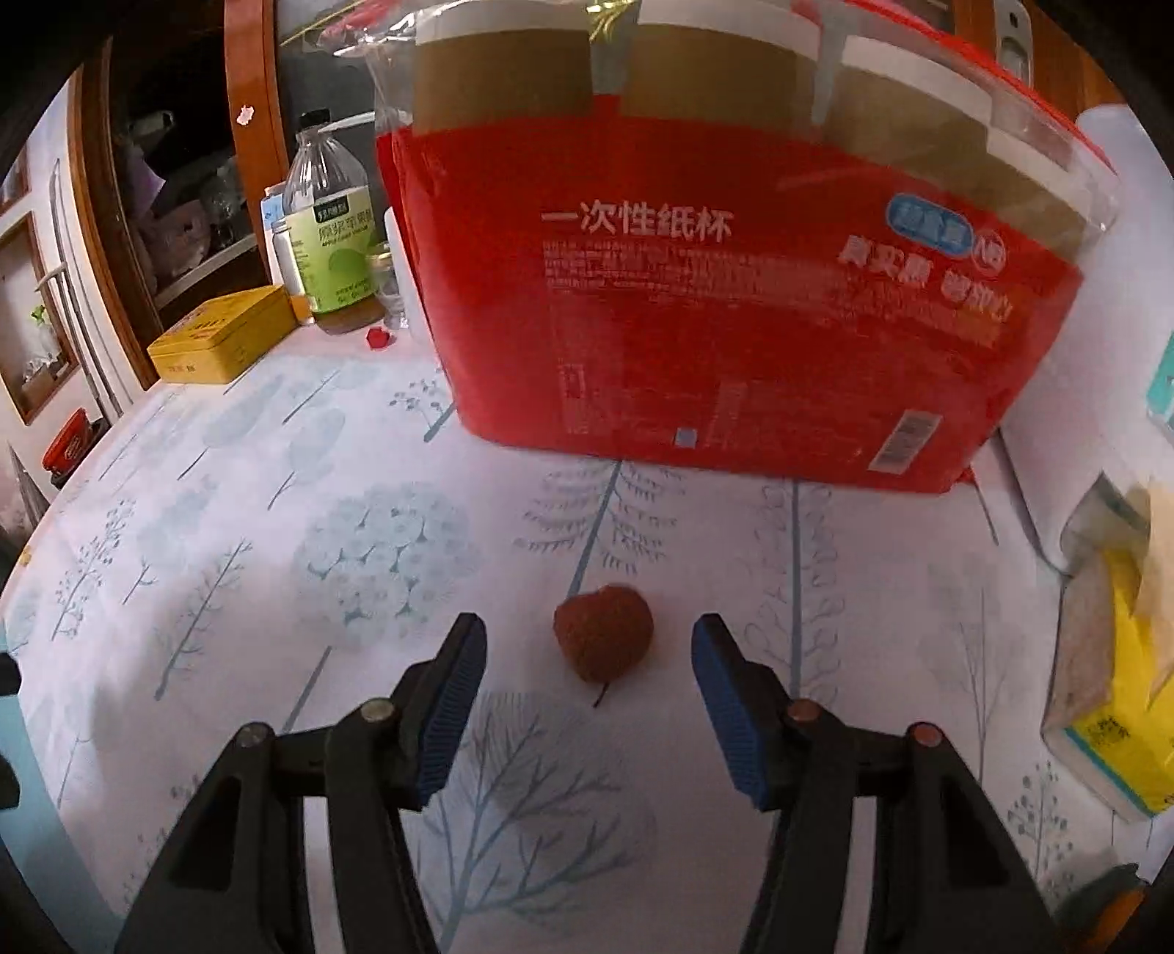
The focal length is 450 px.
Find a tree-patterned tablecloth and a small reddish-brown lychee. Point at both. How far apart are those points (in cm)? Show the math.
Tree-patterned tablecloth: pixel (294, 514), depth: about 18.8 cm
Small reddish-brown lychee: pixel (604, 641), depth: about 12.5 cm
Gap across the image: about 15.4 cm
Depth gap = 18.8 - 12.5 = 6.3 cm
Straight-line distance = sqrt(gap across the image^2 + depth gap^2) = sqrt(15.4^2 + 6.3^2) = 16.6 cm
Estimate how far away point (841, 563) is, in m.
0.167
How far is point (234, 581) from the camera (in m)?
0.161
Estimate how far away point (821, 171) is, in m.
0.085
